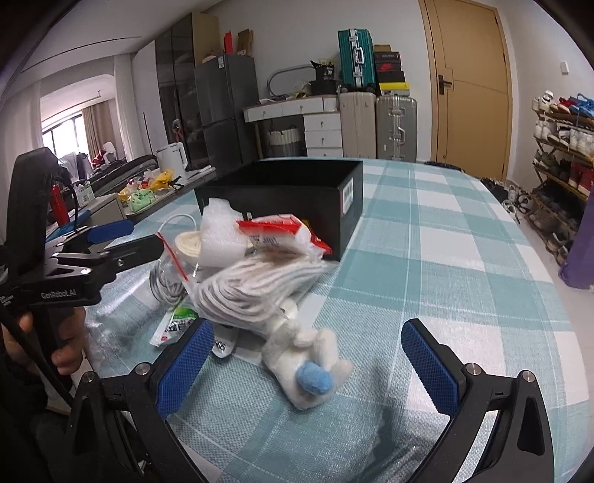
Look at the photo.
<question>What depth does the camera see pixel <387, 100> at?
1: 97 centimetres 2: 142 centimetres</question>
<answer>2: 142 centimetres</answer>
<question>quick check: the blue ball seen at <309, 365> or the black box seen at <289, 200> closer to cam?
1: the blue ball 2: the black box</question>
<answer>1: the blue ball</answer>
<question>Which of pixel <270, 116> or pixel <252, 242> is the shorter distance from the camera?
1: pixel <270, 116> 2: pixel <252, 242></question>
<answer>2: pixel <252, 242></answer>
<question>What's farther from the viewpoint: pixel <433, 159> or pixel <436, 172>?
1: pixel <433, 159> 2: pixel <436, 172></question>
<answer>1: pixel <433, 159></answer>
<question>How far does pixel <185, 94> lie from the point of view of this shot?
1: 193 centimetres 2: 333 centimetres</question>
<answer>1: 193 centimetres</answer>
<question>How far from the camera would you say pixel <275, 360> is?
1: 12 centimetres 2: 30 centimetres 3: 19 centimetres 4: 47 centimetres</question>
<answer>1: 12 centimetres</answer>
